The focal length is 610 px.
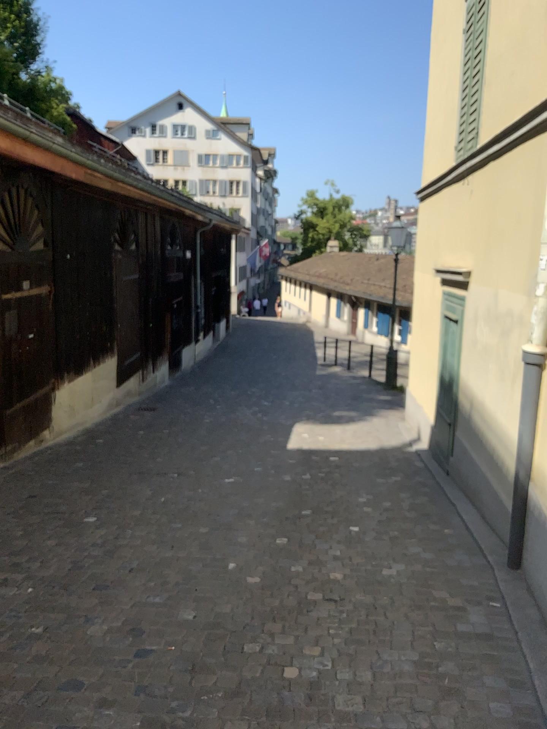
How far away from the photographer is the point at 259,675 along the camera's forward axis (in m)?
2.68

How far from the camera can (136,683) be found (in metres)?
2.60

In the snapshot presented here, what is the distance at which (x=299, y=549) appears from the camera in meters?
4.26

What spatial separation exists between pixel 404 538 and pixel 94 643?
2.38 m

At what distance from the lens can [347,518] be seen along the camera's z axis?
4.95 m

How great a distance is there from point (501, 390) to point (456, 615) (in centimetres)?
170

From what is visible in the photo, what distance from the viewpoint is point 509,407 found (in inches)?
162

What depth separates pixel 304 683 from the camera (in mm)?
2615

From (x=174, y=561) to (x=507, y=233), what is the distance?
3.29 meters

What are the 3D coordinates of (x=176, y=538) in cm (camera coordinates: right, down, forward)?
(-72, 129, 448)

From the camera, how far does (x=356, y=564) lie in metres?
3.98

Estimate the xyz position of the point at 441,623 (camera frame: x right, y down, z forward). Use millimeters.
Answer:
(854, 1337, 3139)

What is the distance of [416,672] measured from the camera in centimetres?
269

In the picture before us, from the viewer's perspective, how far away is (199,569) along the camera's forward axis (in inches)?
153

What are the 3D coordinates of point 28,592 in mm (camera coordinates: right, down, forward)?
(-1421, 1328, 3543)
